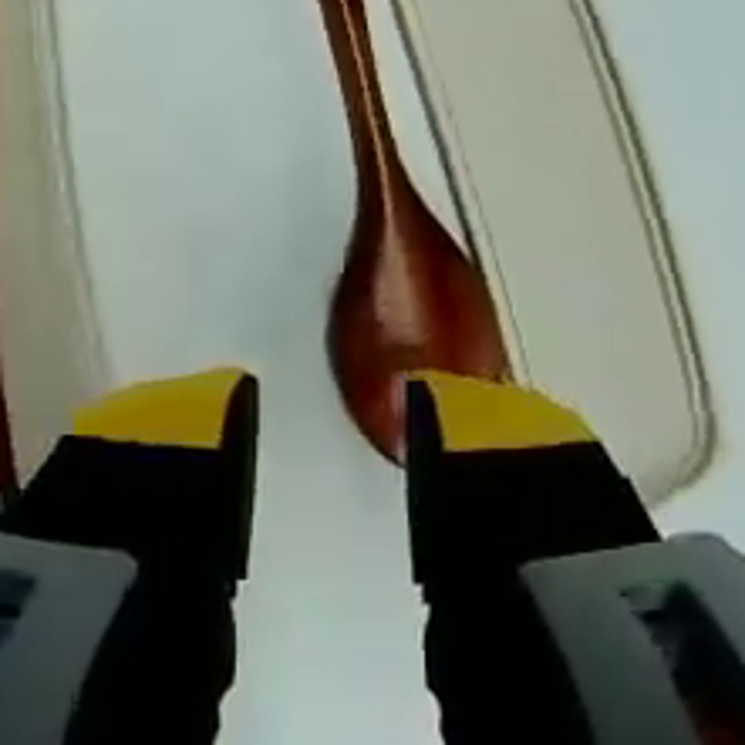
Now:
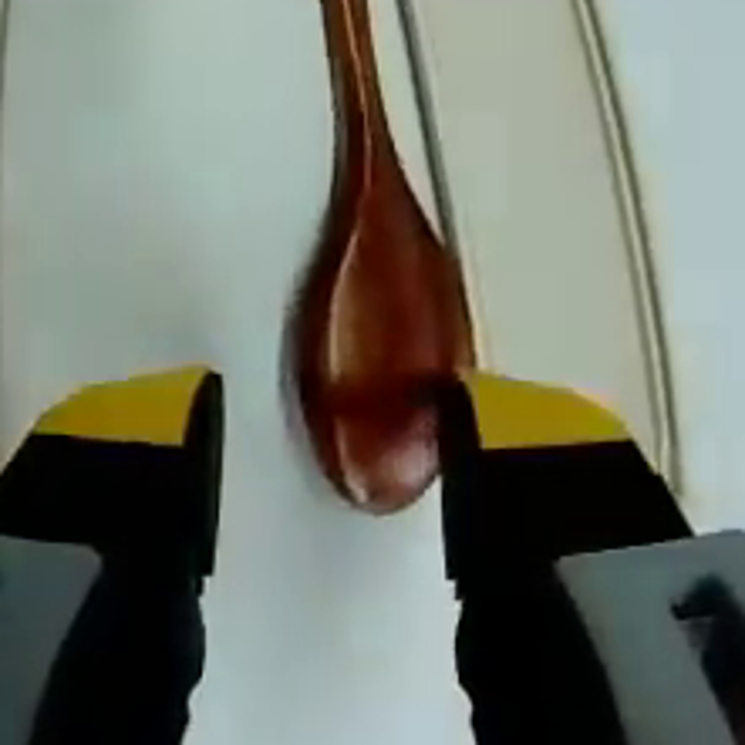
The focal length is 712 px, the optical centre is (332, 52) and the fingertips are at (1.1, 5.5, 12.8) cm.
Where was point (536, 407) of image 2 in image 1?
[501, 409]
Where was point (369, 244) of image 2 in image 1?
[388, 257]
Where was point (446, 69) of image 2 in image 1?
[451, 83]
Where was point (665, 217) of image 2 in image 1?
[677, 179]
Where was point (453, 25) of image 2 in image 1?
[454, 36]
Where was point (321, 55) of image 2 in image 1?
[337, 92]
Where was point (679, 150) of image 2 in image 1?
[686, 111]
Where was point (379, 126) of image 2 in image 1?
[391, 155]
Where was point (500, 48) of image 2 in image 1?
[500, 53]
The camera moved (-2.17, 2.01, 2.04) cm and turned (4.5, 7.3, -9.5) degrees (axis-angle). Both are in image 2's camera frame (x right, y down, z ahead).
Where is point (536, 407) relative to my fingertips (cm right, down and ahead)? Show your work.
Same point in image 1: (501, 409)
Lens distortion: large, but it mostly cancels out here
Corrected for the turn = (501, 409) rotated by (-4.5, -7.3, 9.5) degrees = (346, 491)
Parallax in x = 346 - 536 = -190 px
Pixels from centre = 346 - 332 = 14 px
Depth = (focal length * move right - pixels from centre * move ahead) / parallax = (712 * (-2.17) - 14 * 2.04) / (-190) = (-1545.04 - 28.56) / (-190) = -1573.6 / (-190) = 8.3 cm
Right of the camera ~ 2.7 cm
Down from the camera ~ 4.7 cm
From the fingertips = (right, down, depth) - fingertips = (2.7, 4.7, 8.3) - (1.1, 5.5, 12.8) = (1.6, -0.8, -4.5) cm
Is that point where the fingertips would close? maybe
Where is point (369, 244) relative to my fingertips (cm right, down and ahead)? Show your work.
Same point in image 1: (388, 257)
Lens distortion: small
Corrected for the turn = (388, 257) rotated by (-4.5, -7.3, 9.5) degrees = (257, 318)
Parallax in x = 257 - 369 = -112 px
Pixels from centre = 257 - 332 = -75 px
Depth = (focal length * move right - pixels from centre * move ahead) / parallax = (712 * (-2.17) - (-75) * 2.04) / (-112) = (-1545.04 - (-153)) / (-112) = -1392.04 / (-112) = 12.4 cm
Right of the camera = (x - centre x) * depth / focal length = (369 - 332) * 12.4 / 712 = 0.6 cm
Down from the camera = (y - centre y) * depth / focal length = (244 - 52) * 12.4 / 712 = 3.3 cm
From the fingertips = (right, down, depth) - fingertips = (0.6, 3.3, 12.4) - (1.1, 5.5, 12.8) = (-0.5, -2.2, -0.4) cm
Is that point where the fingertips would close? no
